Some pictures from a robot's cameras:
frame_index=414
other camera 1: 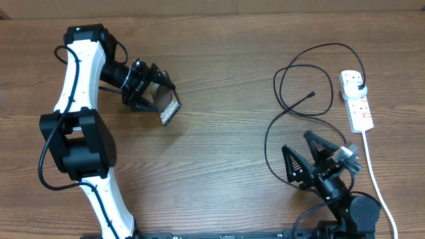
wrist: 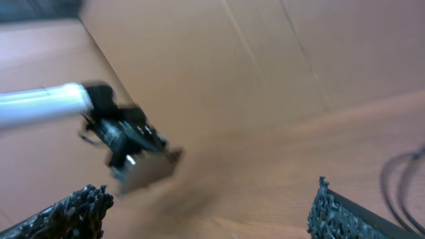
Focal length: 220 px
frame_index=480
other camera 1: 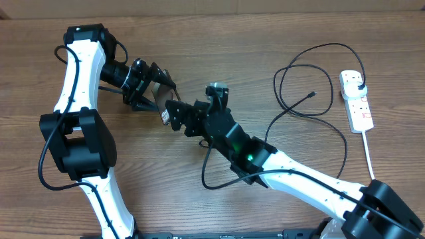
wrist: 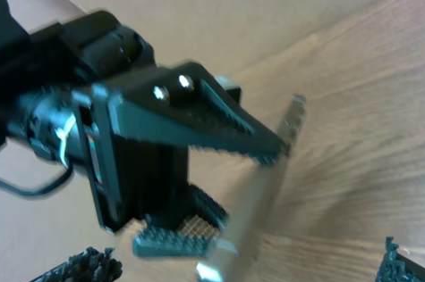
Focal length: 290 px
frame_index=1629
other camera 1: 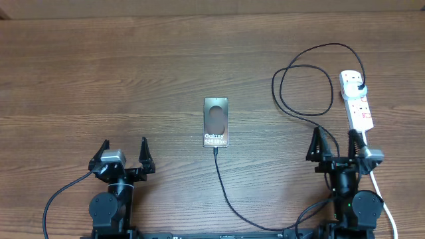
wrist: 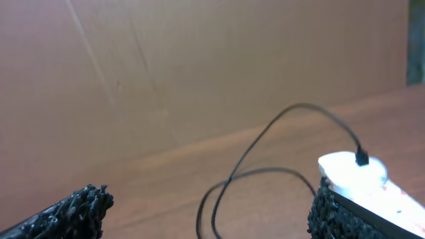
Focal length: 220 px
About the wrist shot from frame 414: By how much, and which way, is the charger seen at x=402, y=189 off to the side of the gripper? Something like 0.267 m to the right.
